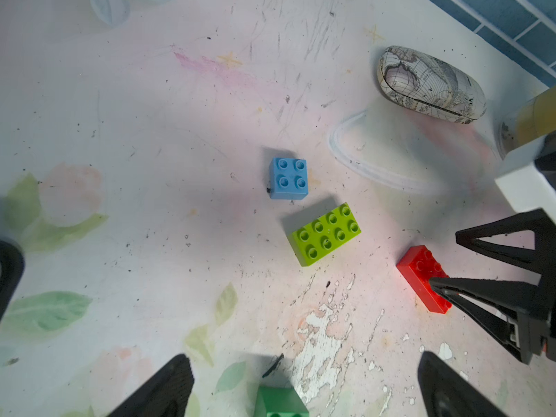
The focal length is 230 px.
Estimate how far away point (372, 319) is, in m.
0.237
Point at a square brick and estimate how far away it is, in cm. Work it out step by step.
Pixel: (288, 177)
Edge pixels: (271, 177), (307, 179)
Size in pixels = √((307 − 271)² + (179 − 177)²) = 36 px
Real size ≈ 3.3 cm
Distance = focal length × real size / size in pixels = 230 × 3.3 / 36 = 21.1 cm
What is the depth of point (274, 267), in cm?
21.5
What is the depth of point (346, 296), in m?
0.232
